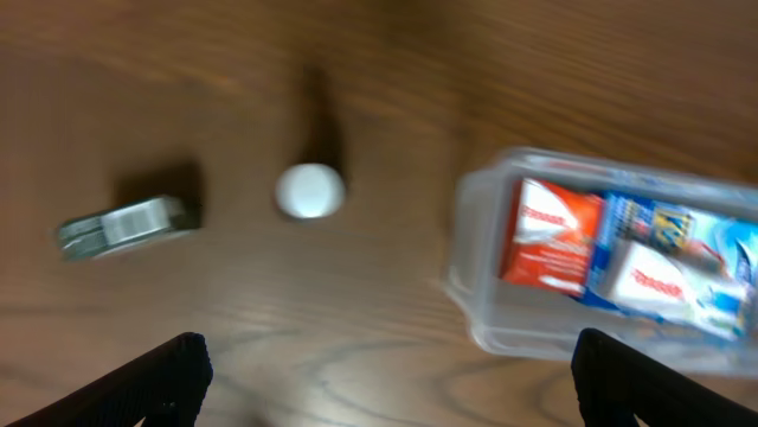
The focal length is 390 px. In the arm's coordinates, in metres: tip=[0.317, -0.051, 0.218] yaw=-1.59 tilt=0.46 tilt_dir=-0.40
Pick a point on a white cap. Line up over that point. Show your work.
White cap: at (310, 191)
Spot straight below the gripper: (330, 245)
Offset right in the picture: about -0.017 m
Offset up in the picture: about 0.043 m
Picture right, in the arm's axes = (cos(yaw), sin(yaw)) = (cos(-1.59), sin(-1.59)) = (-0.019, -1.000)
Picture up, in the arm's axes = (-sin(yaw), cos(yaw)) = (1.000, -0.019)
Move = offset right * picture right + offset up * picture up = -0.017 * (-0.019, -1.000) + 0.043 * (1.000, -0.019) = (0.043, 0.016) m
Goal = tip + move = (0.317, -0.051) + (0.043, 0.016) = (0.360, -0.035) m
Length of the move = sqrt(0.043^2 + 0.016^2) = 0.046 m
Lined up already (within 0.02 m)? 0.046 >= 0.02, so no
